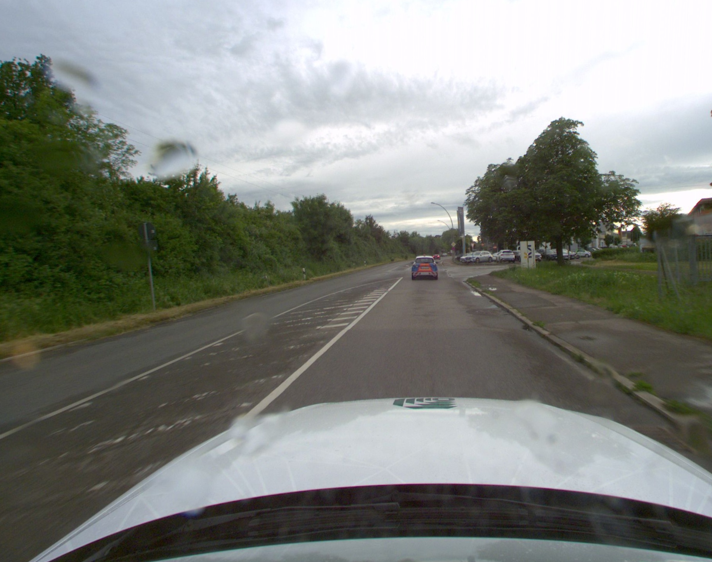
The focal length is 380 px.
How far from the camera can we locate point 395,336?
23.3ft

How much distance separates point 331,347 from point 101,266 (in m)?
13.0

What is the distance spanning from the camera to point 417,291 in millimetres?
15831

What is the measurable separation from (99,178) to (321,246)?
2431cm

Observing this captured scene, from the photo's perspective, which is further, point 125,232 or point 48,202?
point 125,232

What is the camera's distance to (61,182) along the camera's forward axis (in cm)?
1815

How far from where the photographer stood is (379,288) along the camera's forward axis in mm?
17770

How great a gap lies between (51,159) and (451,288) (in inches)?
690

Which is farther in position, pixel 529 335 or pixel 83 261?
pixel 83 261

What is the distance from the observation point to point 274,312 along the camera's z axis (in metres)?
12.1

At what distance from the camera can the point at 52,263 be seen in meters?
14.3

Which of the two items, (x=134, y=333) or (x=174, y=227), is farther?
(x=174, y=227)

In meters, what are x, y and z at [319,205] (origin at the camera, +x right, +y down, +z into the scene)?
(-3.76, -8.46, 43.20)

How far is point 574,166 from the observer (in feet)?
72.2

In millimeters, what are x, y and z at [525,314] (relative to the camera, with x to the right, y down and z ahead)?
(4086, 800, 8526)

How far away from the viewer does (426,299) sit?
12.8 metres

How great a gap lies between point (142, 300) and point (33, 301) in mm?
3811

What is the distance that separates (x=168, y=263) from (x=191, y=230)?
16.3ft

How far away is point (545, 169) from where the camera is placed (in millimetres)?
24552

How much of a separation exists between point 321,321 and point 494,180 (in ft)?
71.6

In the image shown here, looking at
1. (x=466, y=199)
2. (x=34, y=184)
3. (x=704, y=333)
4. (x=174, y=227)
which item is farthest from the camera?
(x=466, y=199)

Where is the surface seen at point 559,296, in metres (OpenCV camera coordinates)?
(6.24, 0.51, 10.68)

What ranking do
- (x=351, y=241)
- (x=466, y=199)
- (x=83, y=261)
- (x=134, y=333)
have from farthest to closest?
(x=351, y=241)
(x=466, y=199)
(x=83, y=261)
(x=134, y=333)
